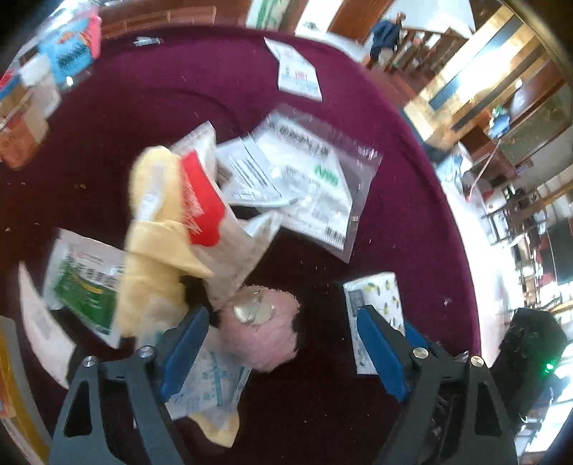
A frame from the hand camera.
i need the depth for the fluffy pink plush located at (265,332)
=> 0.120 m
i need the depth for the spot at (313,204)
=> 0.190 m
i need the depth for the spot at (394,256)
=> 0.210 m
